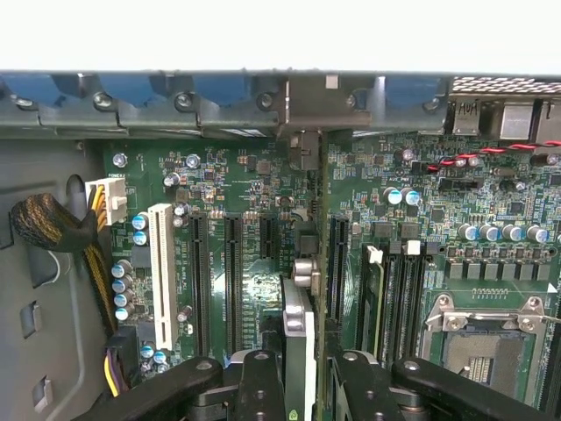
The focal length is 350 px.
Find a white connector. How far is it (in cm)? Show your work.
Position in the image: (114, 186)
Edges: (104, 178), (108, 224)
Apparent size = sqrt((108 - 104)^2 + (224 - 178)^2) = 46 px
Actual size ≈ 2.4 cm
Depth = focal length * actual size / apparent size = 350 * 2.4 / 46 = 18.3 cm
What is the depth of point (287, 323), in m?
0.127
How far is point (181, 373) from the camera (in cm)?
9.5
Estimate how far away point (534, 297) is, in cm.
21.1
